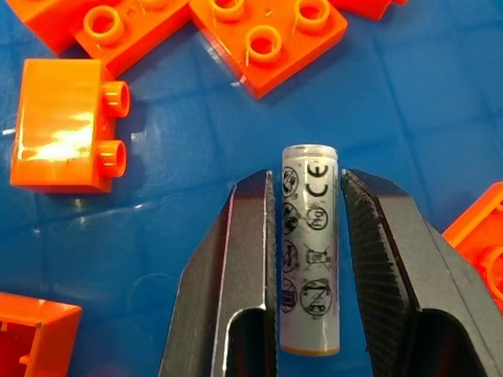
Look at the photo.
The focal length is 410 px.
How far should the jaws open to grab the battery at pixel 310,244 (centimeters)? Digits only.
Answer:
1.3
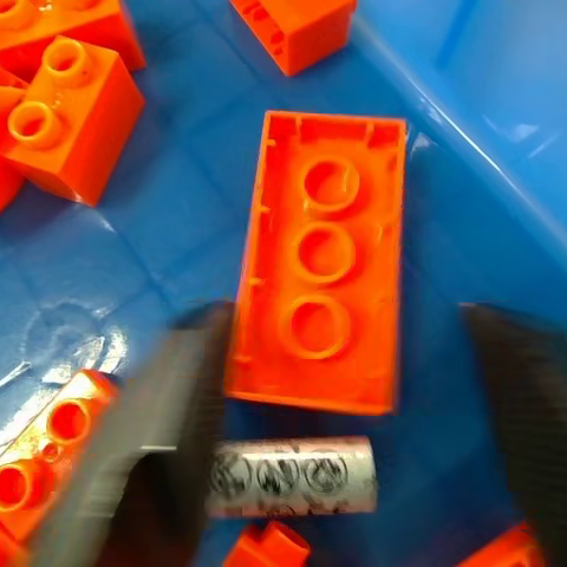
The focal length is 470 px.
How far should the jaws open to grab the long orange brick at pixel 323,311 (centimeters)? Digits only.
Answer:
3.2
